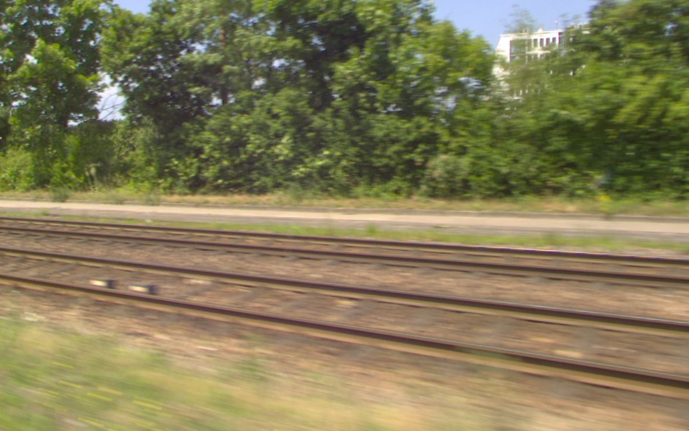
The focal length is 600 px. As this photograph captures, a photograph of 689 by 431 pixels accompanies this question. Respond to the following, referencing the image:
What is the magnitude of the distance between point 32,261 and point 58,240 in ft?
8.14

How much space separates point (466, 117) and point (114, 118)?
19.9m

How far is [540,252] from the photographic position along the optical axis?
9387 mm

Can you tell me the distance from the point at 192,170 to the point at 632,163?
14604 mm

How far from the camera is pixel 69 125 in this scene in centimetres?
2837

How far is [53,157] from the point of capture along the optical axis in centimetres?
2686

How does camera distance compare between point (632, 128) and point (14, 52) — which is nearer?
point (632, 128)

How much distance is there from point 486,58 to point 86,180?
1852cm

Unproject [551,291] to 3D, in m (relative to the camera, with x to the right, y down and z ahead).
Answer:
(2.30, 0.81, 7.24)

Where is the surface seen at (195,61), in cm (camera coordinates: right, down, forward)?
(-536, -533, 2097)

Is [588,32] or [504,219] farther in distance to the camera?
[588,32]

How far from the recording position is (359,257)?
9075 millimetres

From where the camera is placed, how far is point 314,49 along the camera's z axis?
65.7ft

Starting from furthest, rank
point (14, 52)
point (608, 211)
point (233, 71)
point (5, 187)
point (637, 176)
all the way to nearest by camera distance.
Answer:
point (5, 187)
point (14, 52)
point (233, 71)
point (637, 176)
point (608, 211)

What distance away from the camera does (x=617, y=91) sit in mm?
15935

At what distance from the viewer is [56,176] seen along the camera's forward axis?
26.5 meters

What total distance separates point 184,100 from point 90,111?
716 centimetres

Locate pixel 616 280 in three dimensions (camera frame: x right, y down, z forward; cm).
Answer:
(313, 71, 756)

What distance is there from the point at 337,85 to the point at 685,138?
935 centimetres

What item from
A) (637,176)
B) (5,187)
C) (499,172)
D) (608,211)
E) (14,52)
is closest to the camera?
(608,211)

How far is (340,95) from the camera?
1942 cm

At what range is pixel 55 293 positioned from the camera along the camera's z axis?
6982 mm

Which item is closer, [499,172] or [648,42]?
[648,42]
